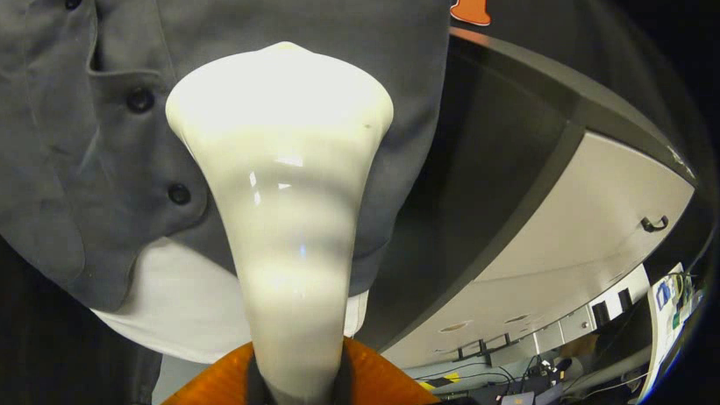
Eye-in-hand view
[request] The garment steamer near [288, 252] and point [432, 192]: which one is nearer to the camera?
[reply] the garment steamer near [288, 252]
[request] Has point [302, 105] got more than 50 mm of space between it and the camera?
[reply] yes
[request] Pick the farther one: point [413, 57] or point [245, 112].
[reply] point [413, 57]
